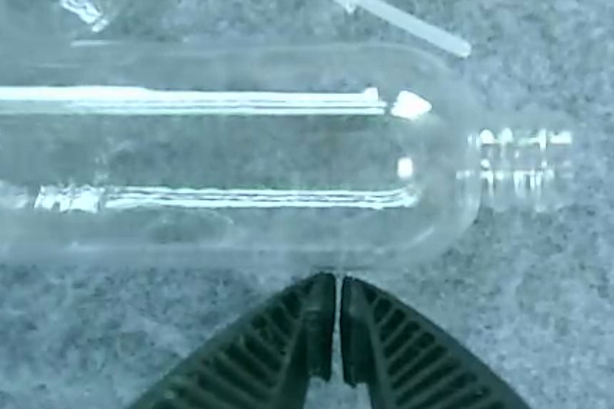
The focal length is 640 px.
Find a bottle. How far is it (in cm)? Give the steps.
Pixel: (88, 152)
Endpoints: (240, 266), (241, 50)
Size in pixels = sqrt((241 - 240)^2 + (266 - 50)^2) = 216 px
True size ≈ 4.7 cm
Depth = focal length * true size / size in pixels = 640 * 4.7 / 216 = 13.9 cm
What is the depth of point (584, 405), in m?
0.129
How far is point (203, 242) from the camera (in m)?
0.136
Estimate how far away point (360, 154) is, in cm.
13.6
